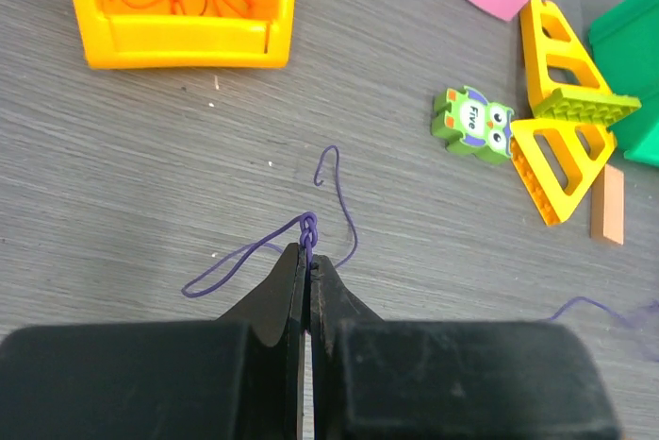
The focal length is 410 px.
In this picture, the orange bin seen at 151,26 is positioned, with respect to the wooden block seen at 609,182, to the left.
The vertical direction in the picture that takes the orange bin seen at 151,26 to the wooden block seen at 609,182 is down.
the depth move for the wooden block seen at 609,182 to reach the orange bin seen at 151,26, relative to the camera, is closer
